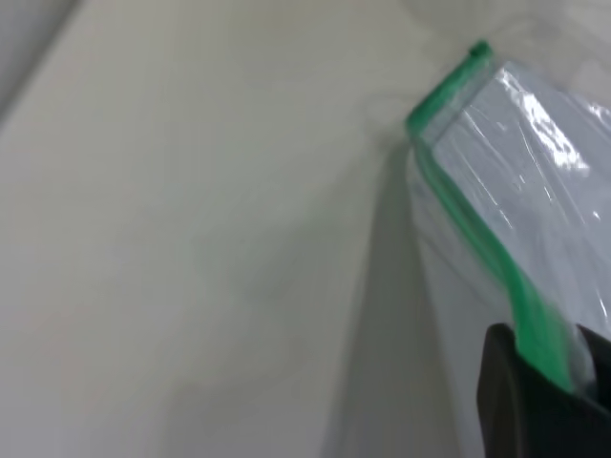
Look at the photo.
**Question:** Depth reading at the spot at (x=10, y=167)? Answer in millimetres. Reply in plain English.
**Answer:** The z-distance from the camera to the spot at (x=10, y=167) is 265mm.

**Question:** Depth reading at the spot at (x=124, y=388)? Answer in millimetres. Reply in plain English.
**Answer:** The z-distance from the camera to the spot at (x=124, y=388) is 221mm.

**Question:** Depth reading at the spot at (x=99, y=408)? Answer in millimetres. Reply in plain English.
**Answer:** The z-distance from the camera to the spot at (x=99, y=408) is 216mm.

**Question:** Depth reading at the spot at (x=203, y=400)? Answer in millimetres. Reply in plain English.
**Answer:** The z-distance from the camera to the spot at (x=203, y=400) is 223mm.

